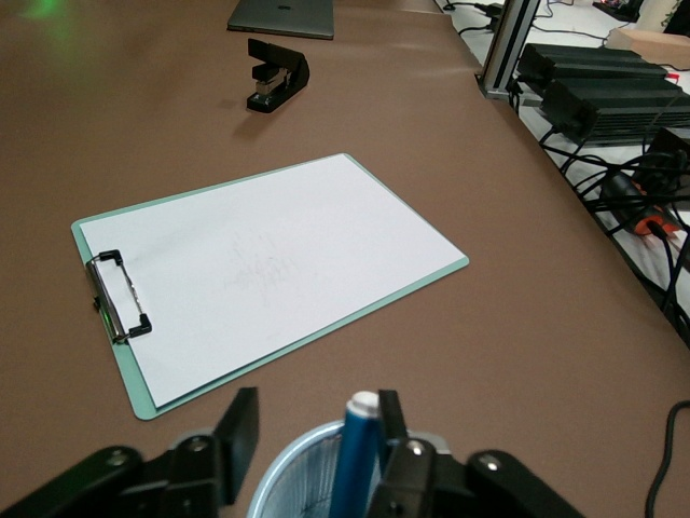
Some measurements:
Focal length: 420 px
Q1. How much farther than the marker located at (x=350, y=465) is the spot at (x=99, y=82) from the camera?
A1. 16.8 inches

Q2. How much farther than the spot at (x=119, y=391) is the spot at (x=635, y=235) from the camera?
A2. 8.4 inches

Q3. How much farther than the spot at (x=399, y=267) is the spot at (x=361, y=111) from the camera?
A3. 9.1 inches

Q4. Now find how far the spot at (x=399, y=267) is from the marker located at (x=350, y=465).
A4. 9.5 inches

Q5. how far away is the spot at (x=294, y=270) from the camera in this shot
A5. 14.5 inches

